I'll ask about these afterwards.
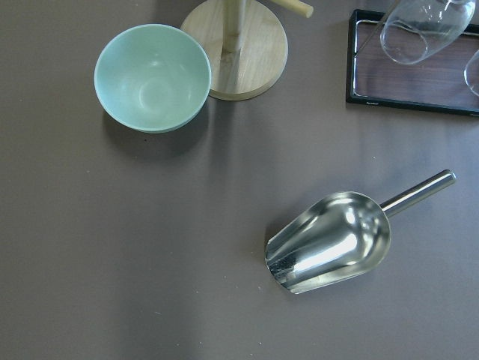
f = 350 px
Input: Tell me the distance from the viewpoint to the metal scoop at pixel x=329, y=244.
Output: about 41.4 centimetres
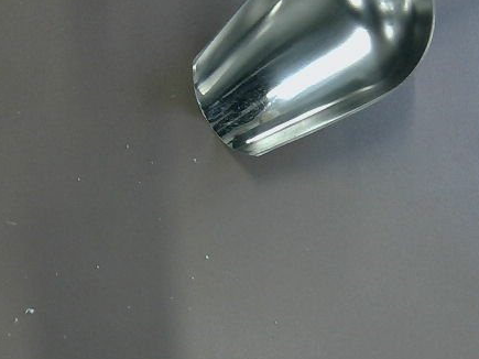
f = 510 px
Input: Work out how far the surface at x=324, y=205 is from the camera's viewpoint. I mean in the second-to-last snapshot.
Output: about 41.2 centimetres
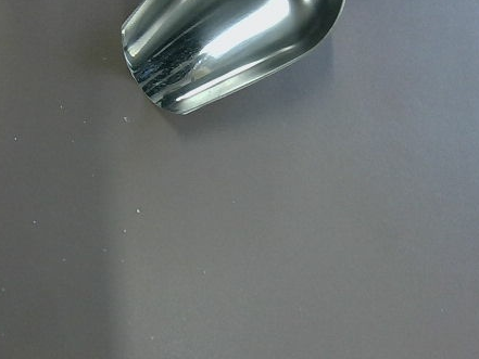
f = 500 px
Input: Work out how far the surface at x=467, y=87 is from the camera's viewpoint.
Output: about 35.7 centimetres
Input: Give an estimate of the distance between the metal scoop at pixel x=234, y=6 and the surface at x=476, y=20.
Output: about 17.1 centimetres
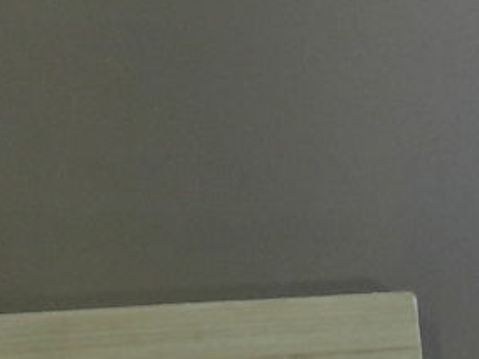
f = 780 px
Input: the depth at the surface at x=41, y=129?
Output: about 27.0 centimetres
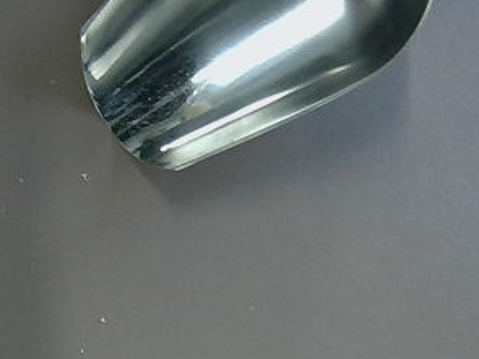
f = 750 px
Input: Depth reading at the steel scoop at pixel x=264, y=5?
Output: about 31.2 centimetres
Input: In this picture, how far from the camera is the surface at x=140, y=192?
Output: about 32.7 centimetres
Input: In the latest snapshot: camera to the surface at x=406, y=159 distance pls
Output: about 33.9 centimetres
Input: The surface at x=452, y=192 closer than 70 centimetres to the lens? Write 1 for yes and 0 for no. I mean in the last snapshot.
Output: 1
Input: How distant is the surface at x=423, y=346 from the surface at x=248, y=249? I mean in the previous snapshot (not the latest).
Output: about 7.1 centimetres
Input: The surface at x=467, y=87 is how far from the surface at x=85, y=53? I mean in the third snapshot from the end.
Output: about 26.4 centimetres
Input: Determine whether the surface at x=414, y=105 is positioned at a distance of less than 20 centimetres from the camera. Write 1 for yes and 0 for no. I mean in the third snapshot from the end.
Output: 0
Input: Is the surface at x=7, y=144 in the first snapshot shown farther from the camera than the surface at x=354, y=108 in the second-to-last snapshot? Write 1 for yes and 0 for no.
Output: 1
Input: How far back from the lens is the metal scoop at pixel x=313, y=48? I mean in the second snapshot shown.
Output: about 30.7 centimetres
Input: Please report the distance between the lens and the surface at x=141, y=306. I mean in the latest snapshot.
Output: about 32.5 centimetres
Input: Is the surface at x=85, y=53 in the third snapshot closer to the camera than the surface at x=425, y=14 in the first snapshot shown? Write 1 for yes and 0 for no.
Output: 1
